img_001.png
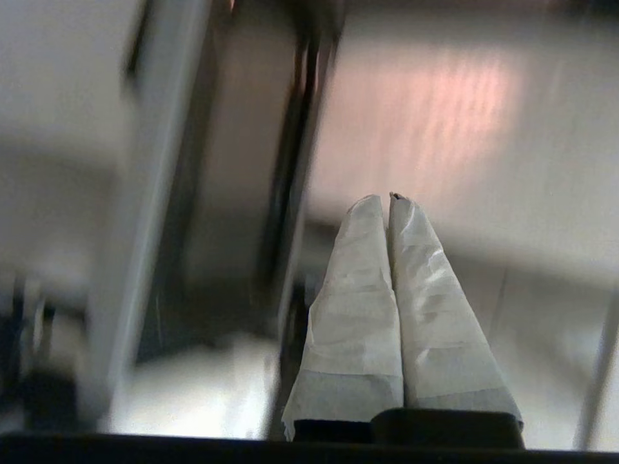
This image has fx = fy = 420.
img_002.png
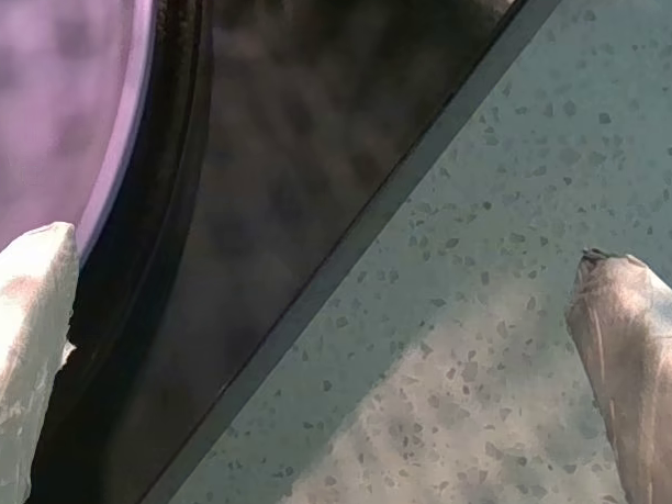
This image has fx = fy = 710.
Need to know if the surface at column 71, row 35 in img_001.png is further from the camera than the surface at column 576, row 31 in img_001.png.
yes

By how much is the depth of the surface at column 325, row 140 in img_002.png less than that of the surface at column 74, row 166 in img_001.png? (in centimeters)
46.7 cm

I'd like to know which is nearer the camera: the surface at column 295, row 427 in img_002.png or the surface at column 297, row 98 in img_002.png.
the surface at column 297, row 98 in img_002.png

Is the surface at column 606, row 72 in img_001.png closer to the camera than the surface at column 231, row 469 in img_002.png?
no

